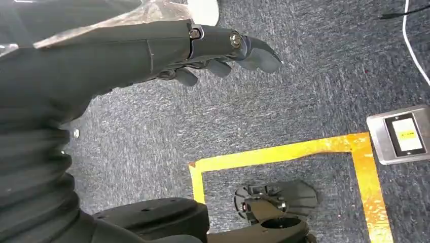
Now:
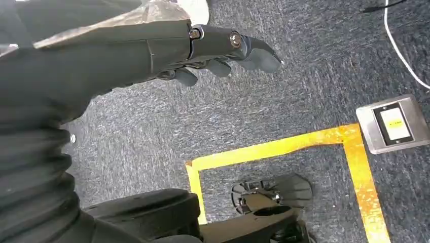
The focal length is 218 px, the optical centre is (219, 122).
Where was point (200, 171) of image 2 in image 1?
[203, 173]
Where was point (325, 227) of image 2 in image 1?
[329, 236]
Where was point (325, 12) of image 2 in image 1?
[339, 17]
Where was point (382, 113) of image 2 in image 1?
[393, 123]
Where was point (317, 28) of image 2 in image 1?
[330, 32]
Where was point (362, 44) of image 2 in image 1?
[376, 51]
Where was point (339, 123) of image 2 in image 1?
[349, 131]
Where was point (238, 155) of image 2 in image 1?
[243, 158]
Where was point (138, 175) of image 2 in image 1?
[140, 174]
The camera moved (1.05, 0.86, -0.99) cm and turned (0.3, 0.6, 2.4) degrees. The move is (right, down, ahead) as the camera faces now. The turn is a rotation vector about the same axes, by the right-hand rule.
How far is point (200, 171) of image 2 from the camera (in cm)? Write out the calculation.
Match in image 1: (203, 173)
Lens distortion: small
Corrected for the turn = (203, 173) rotated by (-0.3, -0.6, -2.4) degrees = (203, 175)
Shift in y = 175 - 171 = 4 px, too small to triangulate
Depth by eye ≈ 72.8 cm
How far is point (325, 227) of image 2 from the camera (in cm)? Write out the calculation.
Match in image 1: (329, 236)
Lens distortion: small
Corrected for the turn = (329, 236) rotated by (-0.3, -0.6, -2.4) degrees = (331, 232)
Shift in x = 331 - 325 = 6 px, too small to triangulate
Depth by eye ≈ 54.2 cm
